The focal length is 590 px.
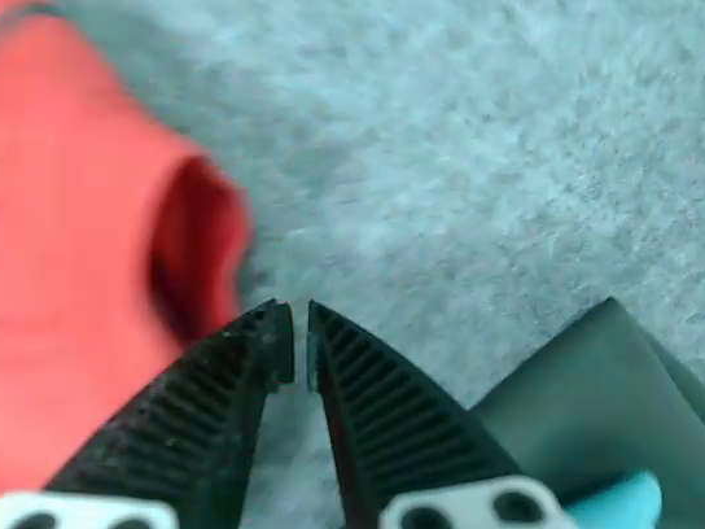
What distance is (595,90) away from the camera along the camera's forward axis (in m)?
0.14

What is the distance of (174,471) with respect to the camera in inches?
3.35

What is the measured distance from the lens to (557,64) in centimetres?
13.8

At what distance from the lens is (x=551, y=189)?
14.9 centimetres

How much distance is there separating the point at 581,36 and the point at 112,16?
105 millimetres

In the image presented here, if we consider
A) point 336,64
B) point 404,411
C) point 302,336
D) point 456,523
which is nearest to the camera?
point 456,523

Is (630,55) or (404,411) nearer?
(404,411)

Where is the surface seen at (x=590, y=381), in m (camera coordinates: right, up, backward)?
(0.061, -0.030, -0.155)

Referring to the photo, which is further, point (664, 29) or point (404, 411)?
point (664, 29)

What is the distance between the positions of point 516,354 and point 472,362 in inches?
0.49

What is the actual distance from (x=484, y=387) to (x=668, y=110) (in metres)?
0.09

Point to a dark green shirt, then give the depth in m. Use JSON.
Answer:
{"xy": [583, 403], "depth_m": 0.156}

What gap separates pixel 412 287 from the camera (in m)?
0.15

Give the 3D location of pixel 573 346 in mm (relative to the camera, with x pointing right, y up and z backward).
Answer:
(57, -21, -156)

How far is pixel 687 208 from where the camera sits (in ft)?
0.51

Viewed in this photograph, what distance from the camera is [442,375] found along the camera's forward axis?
16.5cm

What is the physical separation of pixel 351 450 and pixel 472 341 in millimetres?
79

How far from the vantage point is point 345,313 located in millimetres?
154
